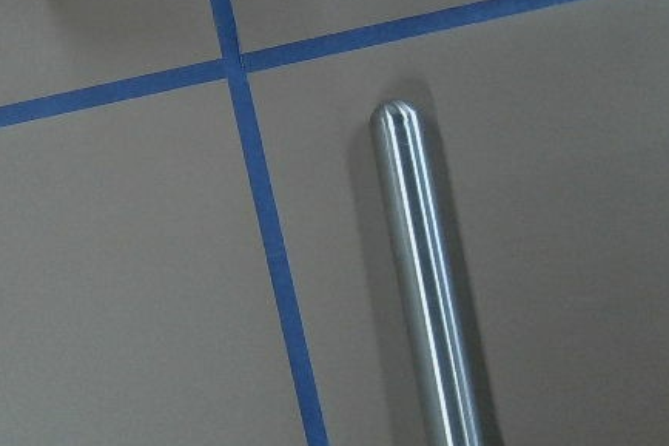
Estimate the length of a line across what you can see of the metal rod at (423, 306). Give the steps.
Actual span ≈ 2.3 cm
Endpoints: (404, 310), (454, 300)
Span in the image = sqrt((454 - 404)^2 + (310 - 300)^2) = 51 px
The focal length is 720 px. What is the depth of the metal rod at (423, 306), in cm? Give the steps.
Depth = focal length * actual span / span in the image = 720 * 2.3 / 51 = 32.5 cm
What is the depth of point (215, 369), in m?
0.344
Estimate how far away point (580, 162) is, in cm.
34.7
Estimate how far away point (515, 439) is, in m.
0.344
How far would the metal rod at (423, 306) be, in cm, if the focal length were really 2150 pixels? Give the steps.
Depth = focal length * actual span / span in the image = 2150 * 2.3 / 51 = 97.0 cm
